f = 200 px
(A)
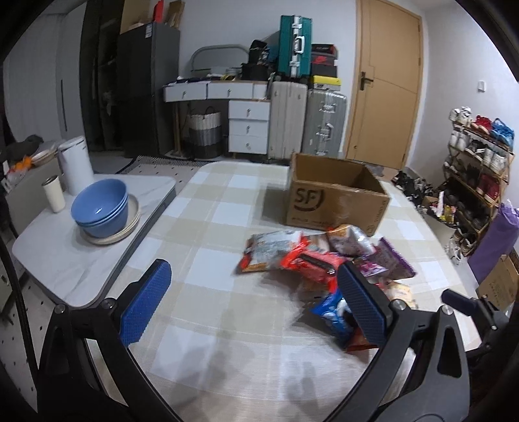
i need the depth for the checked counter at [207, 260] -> roughly 32.3 centimeters
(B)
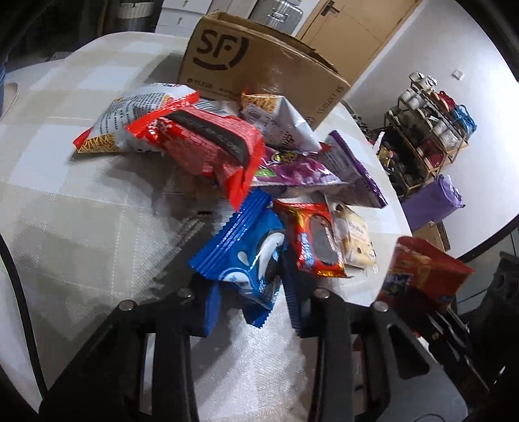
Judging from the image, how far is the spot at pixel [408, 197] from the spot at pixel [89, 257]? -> roughly 190.8 centimeters
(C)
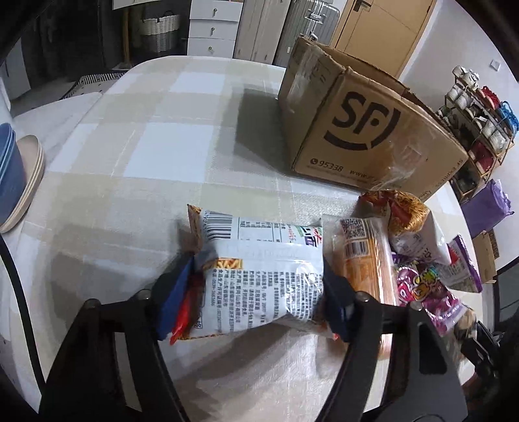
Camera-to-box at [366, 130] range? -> roughly 14.2 centimeters
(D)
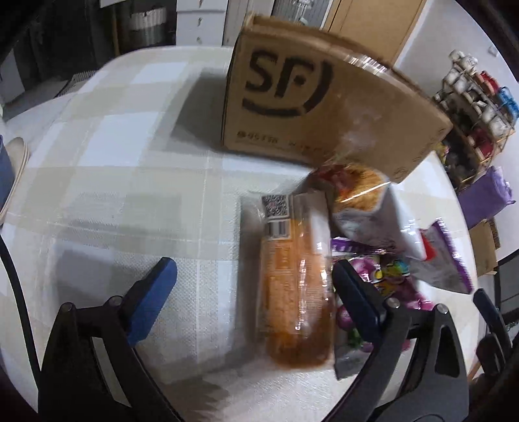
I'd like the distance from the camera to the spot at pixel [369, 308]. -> roughly 6.6 centimeters
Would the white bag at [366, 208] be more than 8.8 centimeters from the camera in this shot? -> yes
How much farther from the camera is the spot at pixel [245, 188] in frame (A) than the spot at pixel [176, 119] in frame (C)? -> 32.7 centimeters
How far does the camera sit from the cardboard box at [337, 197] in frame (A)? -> roughly 37.4 centimeters
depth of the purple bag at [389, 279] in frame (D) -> roughly 11.0 centimeters
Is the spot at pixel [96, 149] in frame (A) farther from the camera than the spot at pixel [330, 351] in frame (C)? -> yes
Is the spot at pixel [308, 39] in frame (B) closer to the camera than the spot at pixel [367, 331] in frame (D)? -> no
